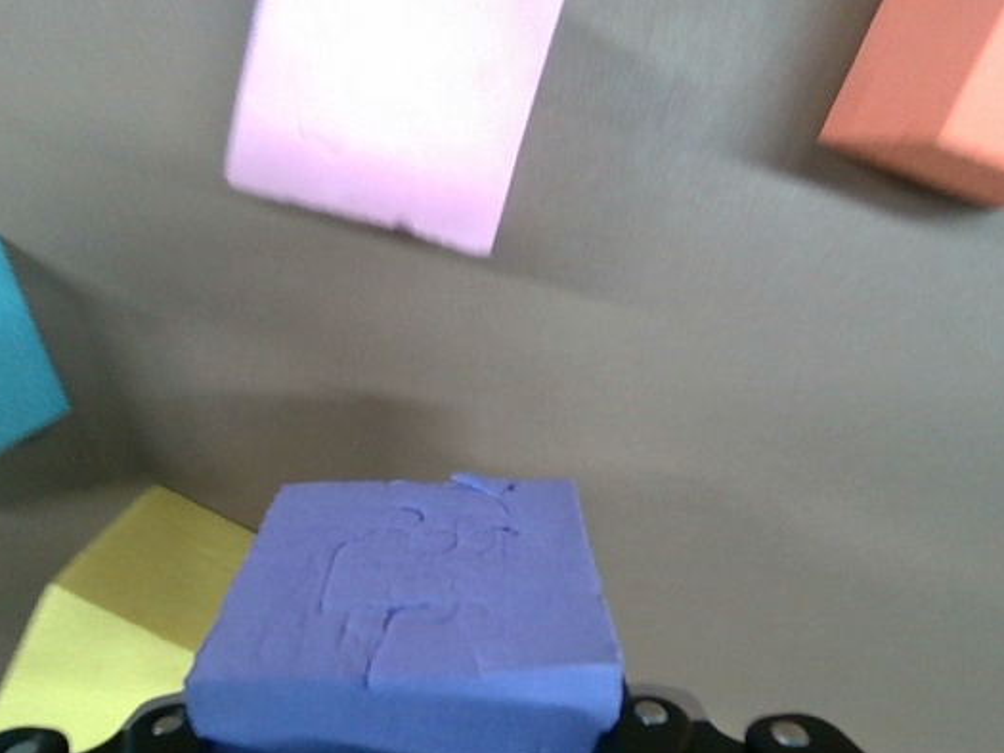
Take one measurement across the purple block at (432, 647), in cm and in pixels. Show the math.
True span: about 6.2 cm
Endpoints: (203, 646), (618, 649)
Span in the image = sqrt((618 - 203)^2 + (649 - 646)^2) = 415 px
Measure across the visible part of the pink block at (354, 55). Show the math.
True span: about 5.8 cm
Endpoints: (254, 30), (532, 99)
Span in the image = sqrt((532 - 254)^2 + (99 - 30)^2) = 286 px
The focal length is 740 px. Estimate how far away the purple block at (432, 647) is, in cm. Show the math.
Depth = focal length * true span / span in the image = 740 * 6.2 / 415 = 11.1 cm
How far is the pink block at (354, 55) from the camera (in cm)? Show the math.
Depth = focal length * true span / span in the image = 740 * 5.8 / 286 = 15.0 cm
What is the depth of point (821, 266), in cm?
21.7
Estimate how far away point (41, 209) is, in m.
0.22
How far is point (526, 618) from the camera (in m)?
0.12
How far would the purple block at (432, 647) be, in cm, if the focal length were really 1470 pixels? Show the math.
Depth = focal length * true span / span in the image = 1470 * 6.2 / 415 = 22.0 cm
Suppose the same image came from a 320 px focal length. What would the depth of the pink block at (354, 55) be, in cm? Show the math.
Depth = focal length * true span / span in the image = 320 * 5.8 / 286 = 6.5 cm
